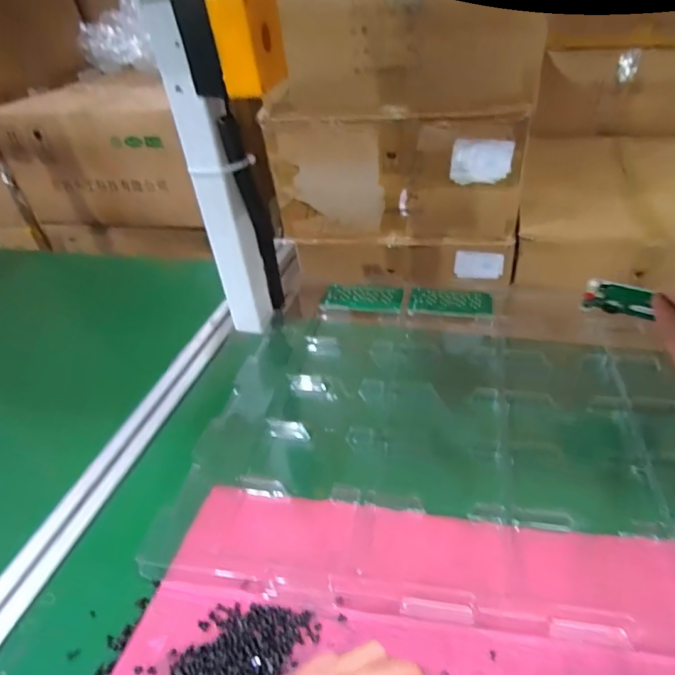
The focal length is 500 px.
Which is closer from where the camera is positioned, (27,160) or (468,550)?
(468,550)

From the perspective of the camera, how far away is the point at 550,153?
1.296m

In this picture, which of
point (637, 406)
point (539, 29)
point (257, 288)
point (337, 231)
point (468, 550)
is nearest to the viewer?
point (468, 550)

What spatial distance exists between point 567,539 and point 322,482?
20.8 centimetres

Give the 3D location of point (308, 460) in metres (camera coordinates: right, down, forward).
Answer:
(-0.026, 0.116, 0.463)

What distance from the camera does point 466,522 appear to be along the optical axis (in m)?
0.395

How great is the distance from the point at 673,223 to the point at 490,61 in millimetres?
508

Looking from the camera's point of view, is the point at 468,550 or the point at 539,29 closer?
the point at 468,550

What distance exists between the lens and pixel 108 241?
4.190 feet

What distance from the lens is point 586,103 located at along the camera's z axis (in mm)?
1289

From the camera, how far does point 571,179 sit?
1.193m

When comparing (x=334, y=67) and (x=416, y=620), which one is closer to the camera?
(x=416, y=620)

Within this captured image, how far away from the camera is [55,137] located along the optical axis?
1.048 m

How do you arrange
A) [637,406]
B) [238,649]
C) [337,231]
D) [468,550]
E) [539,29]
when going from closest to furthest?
[238,649]
[468,550]
[637,406]
[539,29]
[337,231]

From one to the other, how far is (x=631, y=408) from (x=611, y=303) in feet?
0.340

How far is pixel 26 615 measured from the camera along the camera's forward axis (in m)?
0.387

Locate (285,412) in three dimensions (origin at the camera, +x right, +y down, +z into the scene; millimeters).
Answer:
(-52, 76, 501)

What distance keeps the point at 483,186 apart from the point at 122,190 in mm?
793

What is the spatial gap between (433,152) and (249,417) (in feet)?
2.223

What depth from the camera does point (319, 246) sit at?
1.122 m

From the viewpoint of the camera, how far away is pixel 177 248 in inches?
53.24

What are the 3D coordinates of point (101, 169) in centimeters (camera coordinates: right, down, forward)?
(-50.3, -35.7, 111.3)

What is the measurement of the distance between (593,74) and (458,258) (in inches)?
25.00
